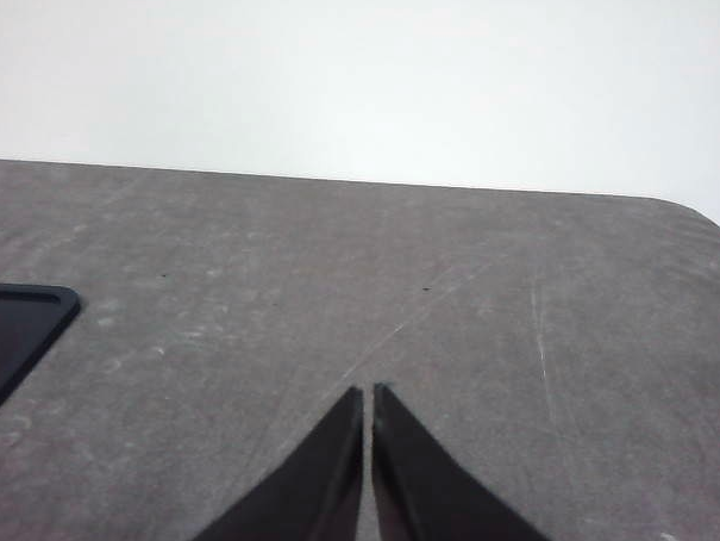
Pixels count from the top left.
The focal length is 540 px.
* **the tray located at [17, 324] compared to the surface at [156, 534], nearer:** The surface at [156, 534].
* **depth of the surface at [150, 75]:** 0.665m.
* **the surface at [310, 42] vs the surface at [331, 257] farther:** The surface at [310, 42].
